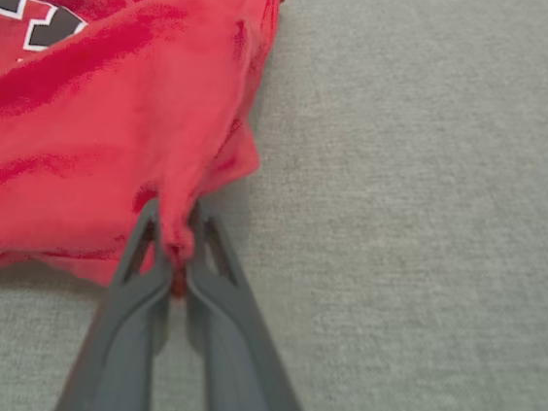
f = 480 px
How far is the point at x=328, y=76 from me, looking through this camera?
approx. 22.3 cm
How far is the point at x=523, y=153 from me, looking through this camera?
approx. 19.2 cm
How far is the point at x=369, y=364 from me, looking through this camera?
approx. 13.6 cm
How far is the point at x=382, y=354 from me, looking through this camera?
approx. 13.8 cm
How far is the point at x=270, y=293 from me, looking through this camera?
approx. 14.7 cm
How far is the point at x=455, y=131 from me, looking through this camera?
approx. 19.9 cm
